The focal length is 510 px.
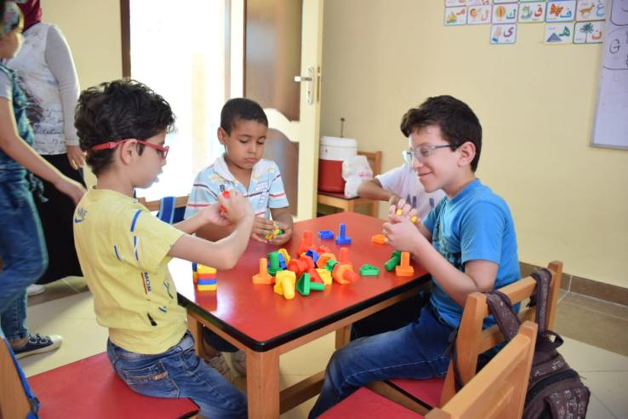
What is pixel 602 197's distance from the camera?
304 centimetres

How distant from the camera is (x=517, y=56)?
325 centimetres

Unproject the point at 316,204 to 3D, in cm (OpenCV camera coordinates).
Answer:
(3, -4, 432)

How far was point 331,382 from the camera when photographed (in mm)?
1464

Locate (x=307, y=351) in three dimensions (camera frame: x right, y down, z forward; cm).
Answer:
(-3, 67, 240)

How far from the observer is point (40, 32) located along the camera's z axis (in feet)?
8.01

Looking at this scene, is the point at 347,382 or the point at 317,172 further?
the point at 317,172

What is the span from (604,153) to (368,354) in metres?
2.36

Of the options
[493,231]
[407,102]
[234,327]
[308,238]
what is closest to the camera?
[234,327]

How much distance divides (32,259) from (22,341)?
26.9 inches

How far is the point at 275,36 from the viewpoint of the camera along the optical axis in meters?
3.99

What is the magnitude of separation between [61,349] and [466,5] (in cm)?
318

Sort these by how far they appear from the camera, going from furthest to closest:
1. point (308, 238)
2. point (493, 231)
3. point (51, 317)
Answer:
point (51, 317) → point (308, 238) → point (493, 231)

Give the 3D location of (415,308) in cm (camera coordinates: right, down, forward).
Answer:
(37, 36, 184)

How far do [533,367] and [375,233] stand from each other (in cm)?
85

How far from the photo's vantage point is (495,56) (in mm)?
3352

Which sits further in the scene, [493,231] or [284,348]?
[493,231]

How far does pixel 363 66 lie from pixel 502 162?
1419mm

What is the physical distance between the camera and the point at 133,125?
46.2 inches

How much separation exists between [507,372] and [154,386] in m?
0.81

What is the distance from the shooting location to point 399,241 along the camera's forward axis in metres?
1.38

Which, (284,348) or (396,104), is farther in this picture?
(396,104)

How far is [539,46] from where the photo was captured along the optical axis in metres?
3.16
